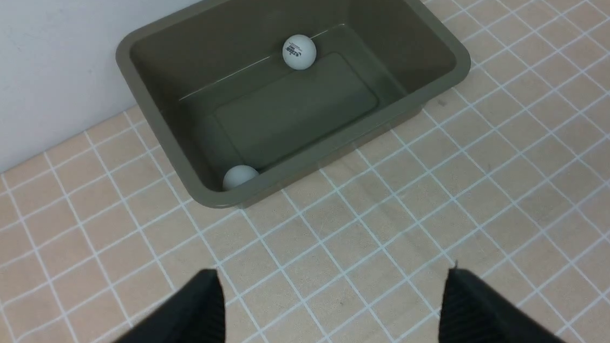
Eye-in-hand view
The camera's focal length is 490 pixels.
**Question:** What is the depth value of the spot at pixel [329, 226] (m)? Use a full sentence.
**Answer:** The spot at pixel [329, 226] has a depth from the camera of 0.503 m.

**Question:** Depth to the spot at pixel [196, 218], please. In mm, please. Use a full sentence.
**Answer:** The camera is separated from the spot at pixel [196, 218] by 507 mm.

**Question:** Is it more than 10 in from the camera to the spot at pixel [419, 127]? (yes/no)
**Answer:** yes

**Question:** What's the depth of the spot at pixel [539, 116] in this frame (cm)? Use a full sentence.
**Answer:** The spot at pixel [539, 116] is at a depth of 57.6 cm.

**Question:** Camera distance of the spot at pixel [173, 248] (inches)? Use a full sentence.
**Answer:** Along the camera's viewing axis, the spot at pixel [173, 248] is 19.3 in out.

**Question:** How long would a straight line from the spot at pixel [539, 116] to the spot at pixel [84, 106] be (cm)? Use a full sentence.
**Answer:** Taking depth into account, the spot at pixel [539, 116] and the spot at pixel [84, 106] are 51.8 cm apart.

